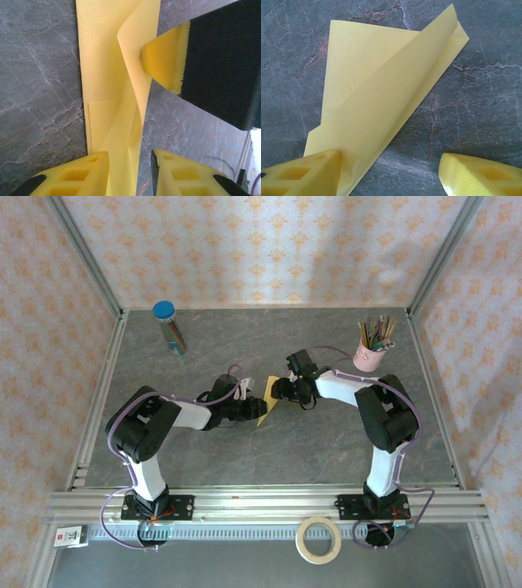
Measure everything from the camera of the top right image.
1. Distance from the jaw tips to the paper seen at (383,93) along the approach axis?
approximately 0.016 meters
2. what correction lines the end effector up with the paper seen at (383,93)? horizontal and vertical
left: 0.006 meters, up: 0.033 meters
